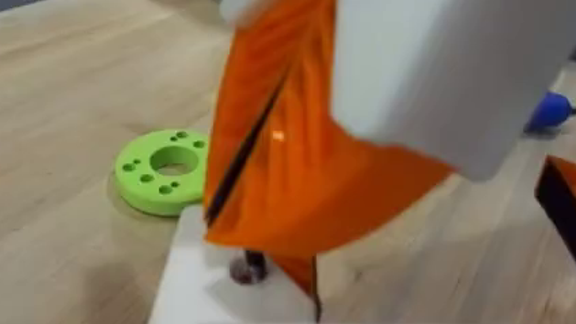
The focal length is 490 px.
Determine whether pixel (291, 30) or pixel (453, 193) is closer to the camera.
A: pixel (453, 193)
B: pixel (291, 30)
B
Determine whether pixel (336, 162) or pixel (79, 21) is closer to the camera.
A: pixel (336, 162)
B: pixel (79, 21)
A
Determine whether pixel (321, 136) or pixel (108, 293) is closer to the camera.
A: pixel (321, 136)
B: pixel (108, 293)
A
